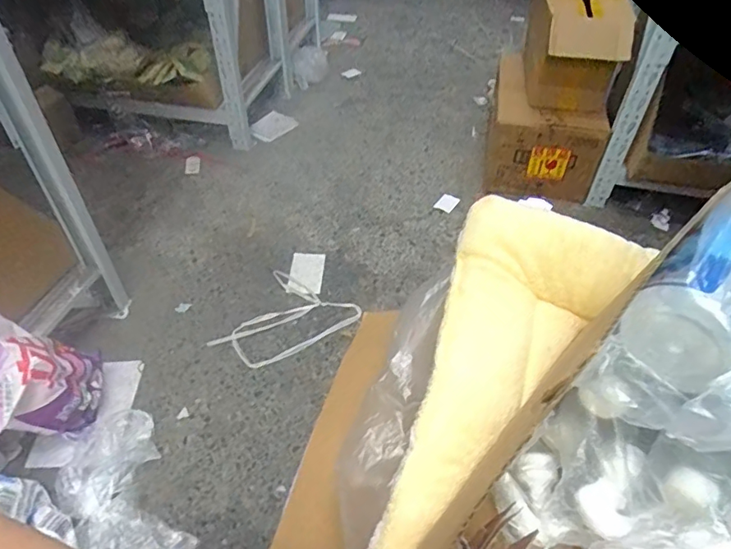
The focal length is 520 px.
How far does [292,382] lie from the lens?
3.257 feet

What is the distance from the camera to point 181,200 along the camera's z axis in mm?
1412

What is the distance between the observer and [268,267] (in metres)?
1.210

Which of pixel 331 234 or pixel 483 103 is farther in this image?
pixel 483 103

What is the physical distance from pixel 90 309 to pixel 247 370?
366mm

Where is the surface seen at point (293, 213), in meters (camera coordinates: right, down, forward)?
(-0.188, -0.160, 1.352)

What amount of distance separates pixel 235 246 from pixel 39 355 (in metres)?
0.536

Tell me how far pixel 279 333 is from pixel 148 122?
2.856 feet

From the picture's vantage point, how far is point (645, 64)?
3.721ft

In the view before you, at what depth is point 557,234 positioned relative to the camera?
54.9cm

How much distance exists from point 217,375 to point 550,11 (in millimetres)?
1094

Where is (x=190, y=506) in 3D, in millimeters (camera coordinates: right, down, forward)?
(-279, 370, 824)

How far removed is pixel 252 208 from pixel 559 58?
0.838m

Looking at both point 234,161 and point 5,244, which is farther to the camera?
point 234,161

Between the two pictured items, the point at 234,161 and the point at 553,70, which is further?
the point at 234,161

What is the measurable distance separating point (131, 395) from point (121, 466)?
14.0cm

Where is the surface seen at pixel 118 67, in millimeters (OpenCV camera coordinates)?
(-718, -601, 1502)

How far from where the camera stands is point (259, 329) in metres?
1.081

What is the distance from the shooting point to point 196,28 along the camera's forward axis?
5.106ft

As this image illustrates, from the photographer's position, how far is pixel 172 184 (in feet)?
4.774

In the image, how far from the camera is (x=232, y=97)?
1482 millimetres

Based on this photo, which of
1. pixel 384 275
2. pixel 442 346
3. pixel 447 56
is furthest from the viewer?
pixel 447 56

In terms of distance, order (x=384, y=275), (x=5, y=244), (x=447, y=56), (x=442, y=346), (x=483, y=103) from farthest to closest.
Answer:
(x=447, y=56), (x=483, y=103), (x=384, y=275), (x=5, y=244), (x=442, y=346)
